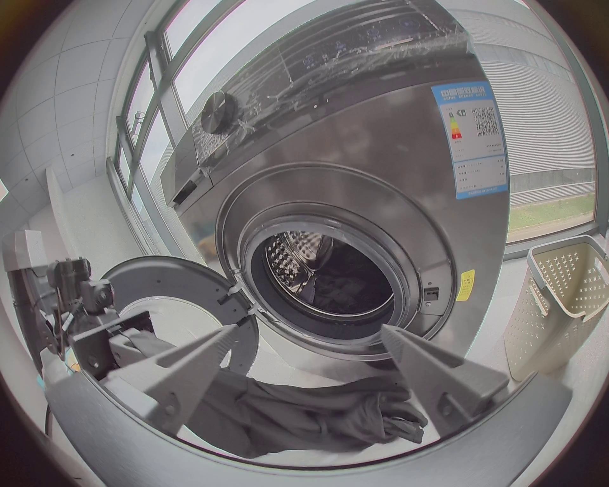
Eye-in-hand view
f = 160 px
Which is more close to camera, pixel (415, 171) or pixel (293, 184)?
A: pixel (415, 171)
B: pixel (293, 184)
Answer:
A
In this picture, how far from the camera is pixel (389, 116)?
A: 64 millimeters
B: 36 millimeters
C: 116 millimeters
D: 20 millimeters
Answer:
C
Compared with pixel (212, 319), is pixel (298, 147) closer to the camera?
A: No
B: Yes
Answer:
B
